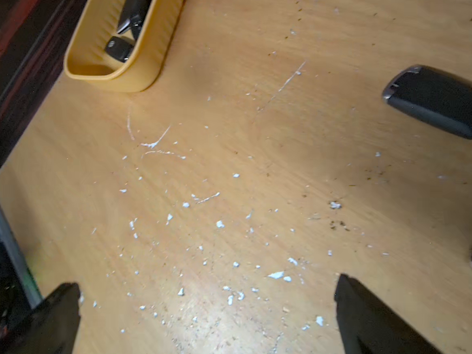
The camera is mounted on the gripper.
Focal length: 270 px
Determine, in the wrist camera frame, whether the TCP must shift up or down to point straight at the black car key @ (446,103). up
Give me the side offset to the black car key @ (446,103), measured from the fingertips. 19.6cm right
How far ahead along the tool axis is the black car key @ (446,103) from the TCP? around 14.8cm
